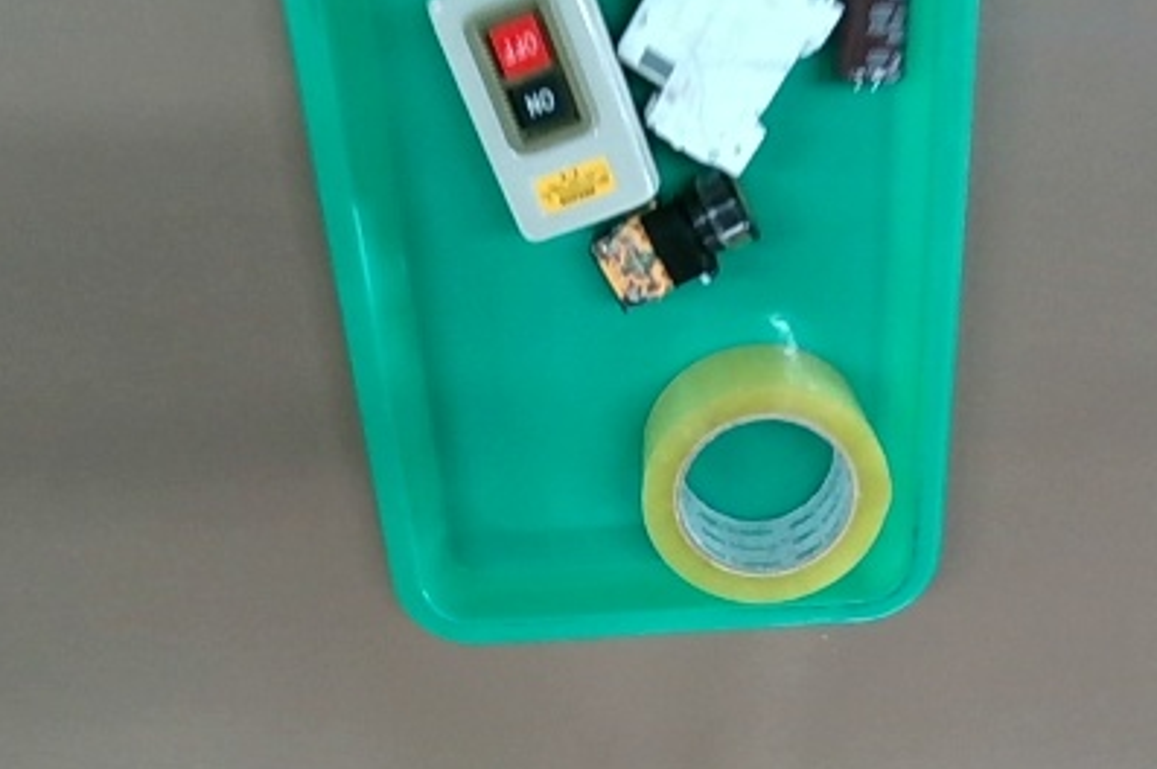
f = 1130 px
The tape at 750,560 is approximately 4 in in width.
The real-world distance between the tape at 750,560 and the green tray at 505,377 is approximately 6 in.
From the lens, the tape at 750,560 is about 21 in away.
